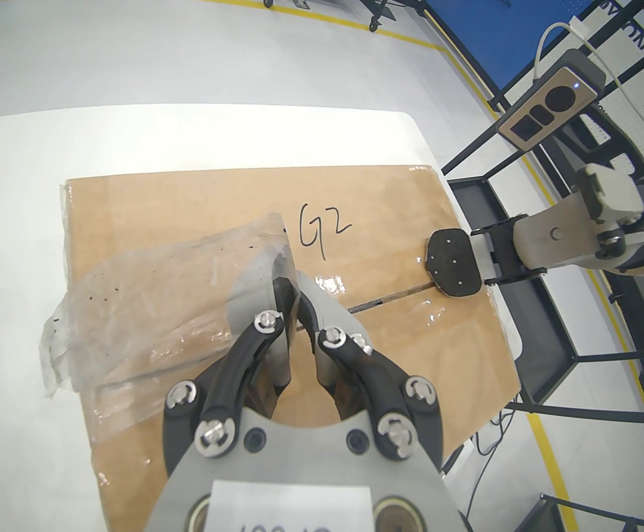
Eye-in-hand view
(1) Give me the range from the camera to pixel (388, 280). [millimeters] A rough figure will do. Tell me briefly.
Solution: Pixel (388, 280) sits about 187 millimetres away.
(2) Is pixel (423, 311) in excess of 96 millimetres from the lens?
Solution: yes
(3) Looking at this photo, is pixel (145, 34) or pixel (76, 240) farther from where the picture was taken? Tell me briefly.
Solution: Probably pixel (145, 34).
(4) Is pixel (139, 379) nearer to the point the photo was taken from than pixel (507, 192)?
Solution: yes
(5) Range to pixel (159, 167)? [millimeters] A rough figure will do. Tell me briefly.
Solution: I'd say 314 millimetres.
